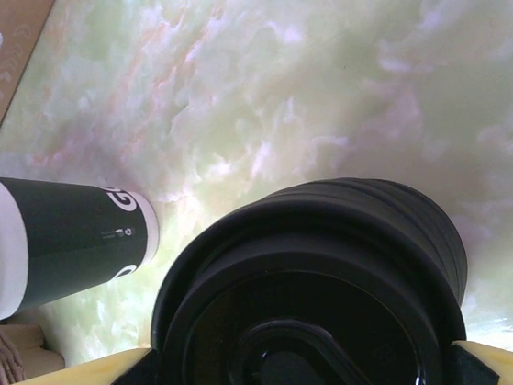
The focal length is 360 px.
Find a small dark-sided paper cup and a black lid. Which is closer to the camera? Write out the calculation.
Small dark-sided paper cup: at (72, 238), depth ≈ 20.0 cm
Black lid: at (306, 319), depth ≈ 8.3 cm
Depths: 8.3 < 20.0
Closer to the camera: black lid
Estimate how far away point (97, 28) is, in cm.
27.9
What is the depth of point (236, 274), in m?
0.08
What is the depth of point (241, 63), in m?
0.22
